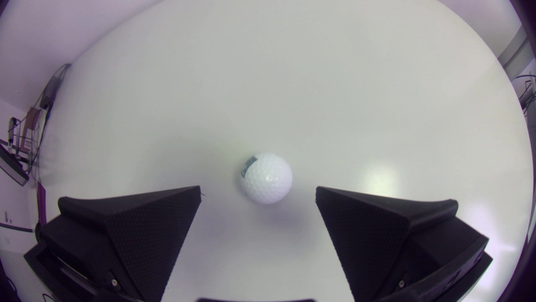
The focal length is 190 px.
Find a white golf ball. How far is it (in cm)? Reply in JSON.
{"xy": [266, 172], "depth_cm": 14.3}
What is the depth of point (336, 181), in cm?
16.6
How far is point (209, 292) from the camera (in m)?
0.159
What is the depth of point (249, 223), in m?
0.173
